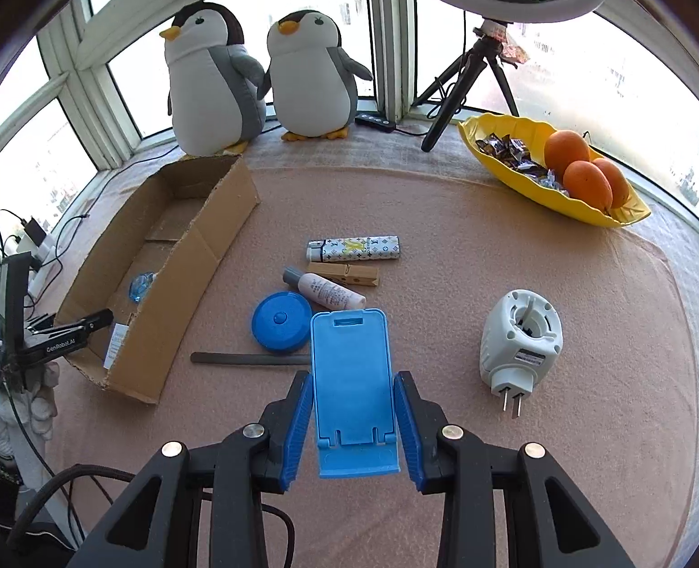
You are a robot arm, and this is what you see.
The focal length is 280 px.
**Question:** How much distance separates the camera from the blue round case near x=281, y=327? Use a full sentence.
**Answer:** The camera sees the blue round case near x=281, y=327 at a depth of 19.9 cm.

**Question:** How much distance separates the camera from the yellow dish near x=500, y=124? Use a full sentence.
**Answer:** The camera sees the yellow dish near x=500, y=124 at a depth of 31.2 cm.

**Question:** How much distance separates the camera from the spot at pixel x=117, y=360? Use a full sentence.
**Answer:** The camera sees the spot at pixel x=117, y=360 at a depth of 14.0 cm.

**Question:** How much distance separates the camera from the blue phone stand near x=351, y=382? Use a full sentence.
**Answer:** The camera sees the blue phone stand near x=351, y=382 at a depth of 11.6 cm.

**Question:** How much distance separates the camera from the small lotion bottle near x=326, y=291? Use a full sentence.
**Answer:** The camera sees the small lotion bottle near x=326, y=291 at a depth of 20.6 cm.

**Question:** How much distance separates the camera from the dark flat strip near x=250, y=358? Use a full sentence.
**Answer:** The camera sees the dark flat strip near x=250, y=358 at a depth of 19.8 cm.

